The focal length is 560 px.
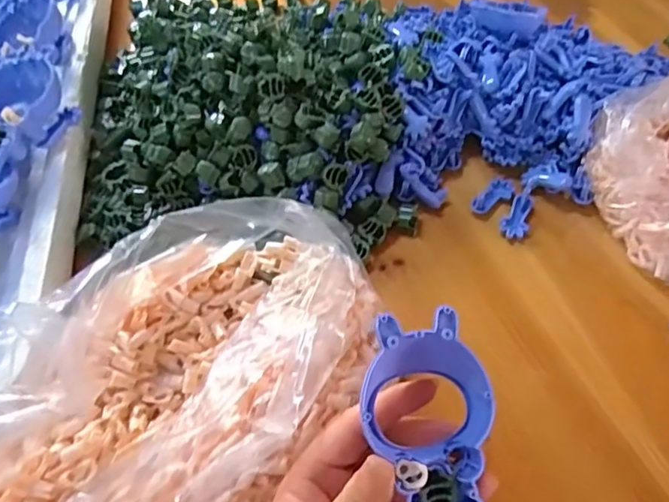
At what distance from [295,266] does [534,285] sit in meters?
0.160

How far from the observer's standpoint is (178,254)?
14.07 inches

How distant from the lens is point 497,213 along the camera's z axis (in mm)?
407

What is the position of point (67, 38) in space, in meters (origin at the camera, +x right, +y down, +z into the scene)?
(-0.222, -0.180, 0.483)

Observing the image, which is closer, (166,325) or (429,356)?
(429,356)

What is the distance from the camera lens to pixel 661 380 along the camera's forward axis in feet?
1.077

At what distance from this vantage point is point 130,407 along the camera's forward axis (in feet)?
1.088

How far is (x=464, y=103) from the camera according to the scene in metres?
0.422

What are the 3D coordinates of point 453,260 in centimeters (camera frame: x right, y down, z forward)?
(8.4, 0.6, 38.9)

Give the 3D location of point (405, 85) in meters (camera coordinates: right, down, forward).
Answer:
(0.055, -0.126, 0.416)

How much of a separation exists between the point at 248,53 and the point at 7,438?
0.288 metres

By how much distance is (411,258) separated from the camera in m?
0.391

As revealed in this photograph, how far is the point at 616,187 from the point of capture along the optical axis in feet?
1.237

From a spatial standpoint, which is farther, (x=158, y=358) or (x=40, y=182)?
(x=40, y=182)

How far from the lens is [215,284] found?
37.0cm

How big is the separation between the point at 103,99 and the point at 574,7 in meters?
0.464

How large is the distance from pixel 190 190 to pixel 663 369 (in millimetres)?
336

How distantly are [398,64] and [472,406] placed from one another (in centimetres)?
26.8

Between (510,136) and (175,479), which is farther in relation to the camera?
(510,136)

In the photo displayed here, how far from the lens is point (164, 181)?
1.349ft

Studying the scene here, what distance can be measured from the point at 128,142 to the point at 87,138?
0.049m

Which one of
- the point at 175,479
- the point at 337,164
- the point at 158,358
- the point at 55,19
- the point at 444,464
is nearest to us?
the point at 444,464

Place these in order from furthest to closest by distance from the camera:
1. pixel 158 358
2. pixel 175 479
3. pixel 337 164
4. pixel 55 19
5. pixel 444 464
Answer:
pixel 55 19, pixel 337 164, pixel 158 358, pixel 175 479, pixel 444 464
